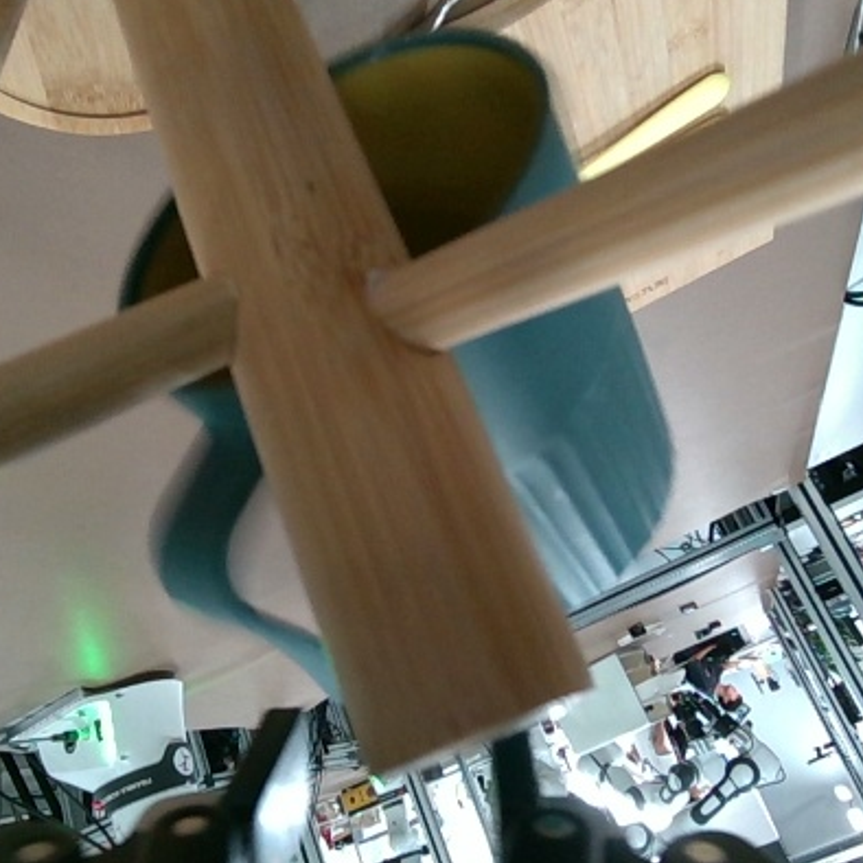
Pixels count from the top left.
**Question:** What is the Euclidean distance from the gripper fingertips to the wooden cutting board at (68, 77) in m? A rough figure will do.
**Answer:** 0.29 m

